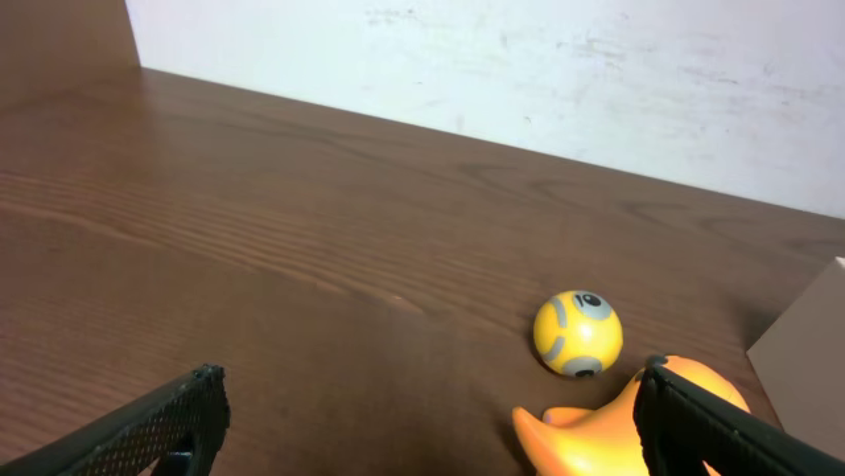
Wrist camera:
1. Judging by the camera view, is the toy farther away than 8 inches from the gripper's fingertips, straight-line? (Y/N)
N.
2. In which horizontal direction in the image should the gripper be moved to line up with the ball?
Right.
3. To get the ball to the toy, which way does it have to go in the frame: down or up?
Down.
